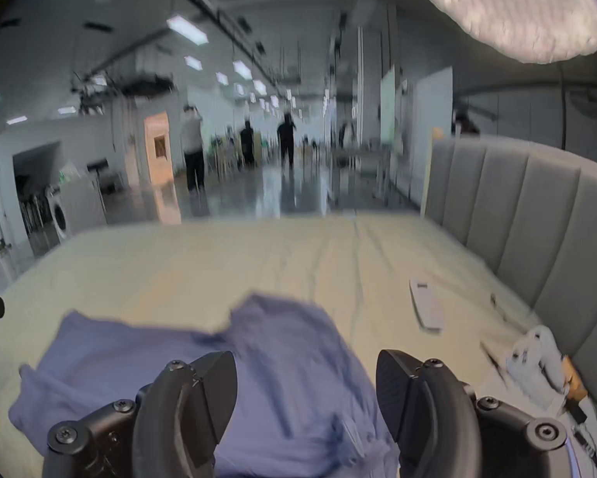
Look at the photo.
Say whether the spot at pixel (345,426) sits closer to the lens than the spot at pixel (195,203) does. Yes.
Along the viewing direction, how far away is the spot at pixel (340,75) (inches)? ~219.2 inches.
I want to know how far the spot at pixel (135,378) is from the camera. Use inches. ~9.4 inches.
Estimate the camera's range to the spot at pixel (496,230). Use inches. ~17.2 inches.
I want to know how far the spot at pixel (258,305) is from the camera. Use inches. ~14.5 inches.
depth of the spot at pixel (410,292)
Use inches. ~16.6 inches.
How far would I have to move to get from the spot at pixel (258,305) to the spot at pixel (410,292) in a straight line (inches)? ~12.4 inches.
